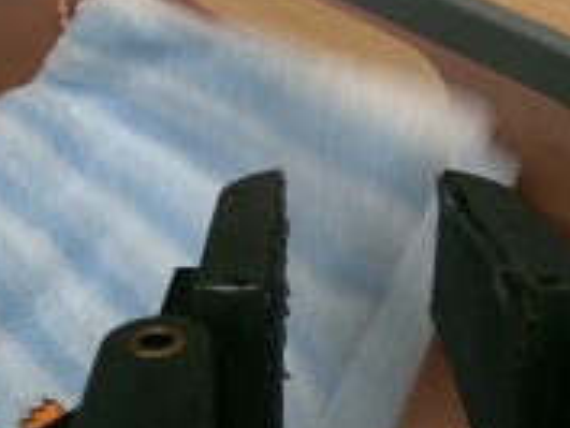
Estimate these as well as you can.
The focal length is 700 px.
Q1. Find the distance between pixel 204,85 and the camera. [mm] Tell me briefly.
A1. From the viewpoint of this photo, pixel 204,85 is 186mm away.

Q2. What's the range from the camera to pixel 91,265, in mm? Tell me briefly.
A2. Pixel 91,265 sits 174mm from the camera.

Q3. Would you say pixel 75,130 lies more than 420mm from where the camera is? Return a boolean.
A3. False

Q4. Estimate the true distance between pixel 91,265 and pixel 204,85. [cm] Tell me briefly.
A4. The real-world distance between pixel 91,265 and pixel 204,85 is approximately 5.5cm.

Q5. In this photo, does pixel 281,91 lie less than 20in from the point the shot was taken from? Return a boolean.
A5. True

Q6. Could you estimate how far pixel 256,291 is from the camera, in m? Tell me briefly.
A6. The z-distance from the camera to pixel 256,291 is 0.073m.

